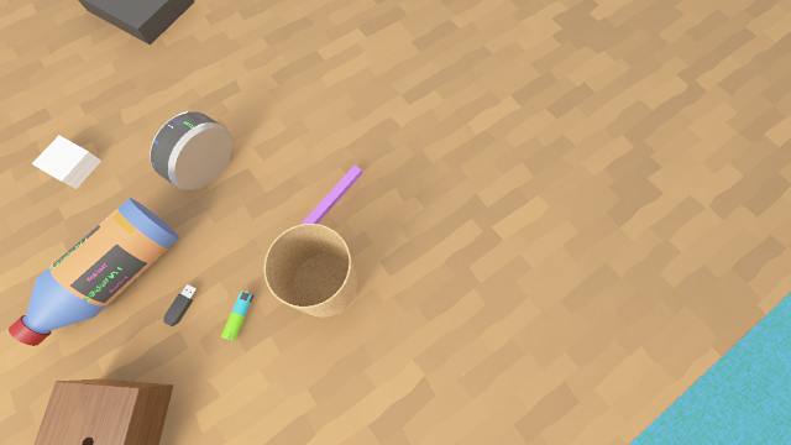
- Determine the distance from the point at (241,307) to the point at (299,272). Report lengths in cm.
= 7
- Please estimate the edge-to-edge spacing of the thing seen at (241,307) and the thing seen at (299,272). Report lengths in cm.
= 4
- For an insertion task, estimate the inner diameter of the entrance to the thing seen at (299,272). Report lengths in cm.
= 7
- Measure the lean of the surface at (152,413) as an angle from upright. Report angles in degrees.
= 0
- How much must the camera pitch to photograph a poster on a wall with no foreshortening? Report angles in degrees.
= 70
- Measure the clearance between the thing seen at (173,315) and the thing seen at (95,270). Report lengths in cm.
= 4
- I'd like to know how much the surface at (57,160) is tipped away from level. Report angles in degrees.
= 0
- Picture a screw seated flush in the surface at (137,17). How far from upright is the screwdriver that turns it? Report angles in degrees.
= 1
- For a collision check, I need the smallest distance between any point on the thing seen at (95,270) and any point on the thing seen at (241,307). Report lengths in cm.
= 9
